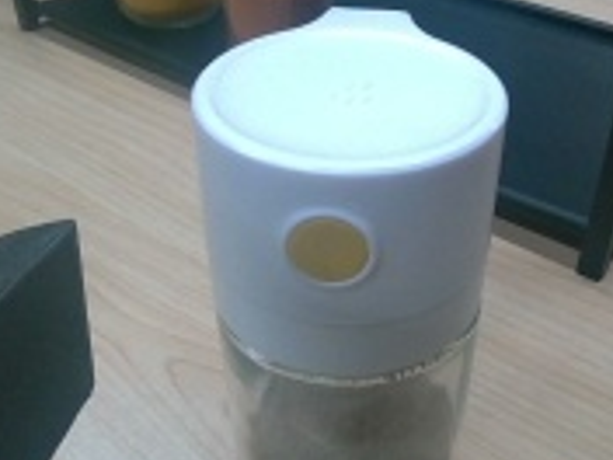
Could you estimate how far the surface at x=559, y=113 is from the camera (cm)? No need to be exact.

about 38 centimeters

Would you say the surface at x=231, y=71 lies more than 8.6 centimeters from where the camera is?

yes

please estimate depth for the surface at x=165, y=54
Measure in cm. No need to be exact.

about 45 centimeters

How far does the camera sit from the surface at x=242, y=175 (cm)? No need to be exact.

about 12 centimeters

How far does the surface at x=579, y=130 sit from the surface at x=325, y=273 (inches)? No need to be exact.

about 11 inches

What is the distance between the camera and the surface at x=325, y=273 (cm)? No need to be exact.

about 13 centimeters

